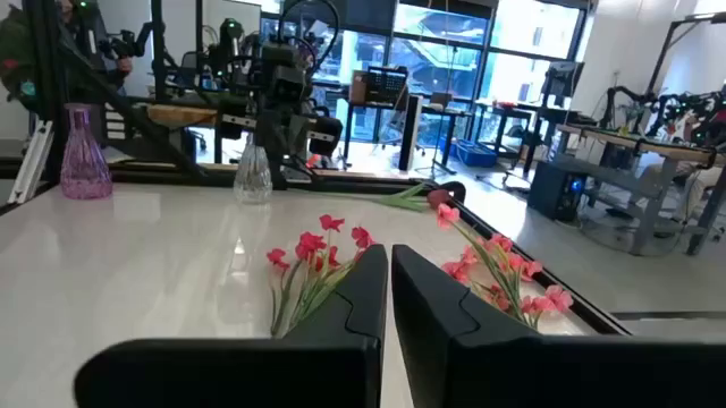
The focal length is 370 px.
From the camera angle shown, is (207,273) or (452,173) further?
(452,173)

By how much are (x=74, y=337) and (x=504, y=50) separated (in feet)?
17.919

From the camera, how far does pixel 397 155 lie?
14.974 feet

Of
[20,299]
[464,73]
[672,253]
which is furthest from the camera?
[464,73]

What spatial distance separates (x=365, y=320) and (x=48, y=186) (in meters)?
0.757

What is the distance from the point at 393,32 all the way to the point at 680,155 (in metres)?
3.323

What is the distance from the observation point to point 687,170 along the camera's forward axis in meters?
2.687

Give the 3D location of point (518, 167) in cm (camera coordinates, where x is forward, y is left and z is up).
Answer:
(482.7, -206.7, 43.4)

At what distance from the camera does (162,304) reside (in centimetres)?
36.8

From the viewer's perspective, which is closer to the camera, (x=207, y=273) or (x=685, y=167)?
(x=207, y=273)

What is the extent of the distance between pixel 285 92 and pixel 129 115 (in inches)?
11.70

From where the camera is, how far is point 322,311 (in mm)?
67

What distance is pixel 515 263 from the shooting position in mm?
479

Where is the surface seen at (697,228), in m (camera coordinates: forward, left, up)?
(2.849, -2.623, -0.222)

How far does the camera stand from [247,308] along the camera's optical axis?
37.8cm

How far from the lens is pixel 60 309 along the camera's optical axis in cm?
34.3

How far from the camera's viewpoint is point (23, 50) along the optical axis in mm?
584
